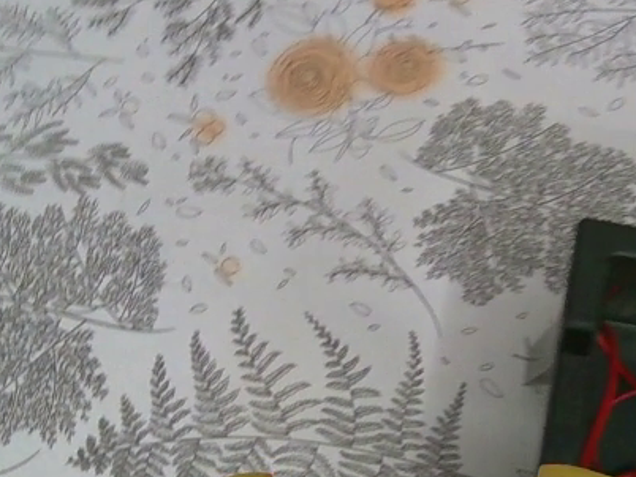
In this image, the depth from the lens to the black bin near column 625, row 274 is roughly 17 centimeters.
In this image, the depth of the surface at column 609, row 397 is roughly 21 centimeters.
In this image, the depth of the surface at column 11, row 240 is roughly 29 centimeters.
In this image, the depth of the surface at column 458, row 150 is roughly 26 centimeters.
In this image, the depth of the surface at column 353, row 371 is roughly 24 centimeters.
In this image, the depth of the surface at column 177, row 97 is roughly 30 centimeters.
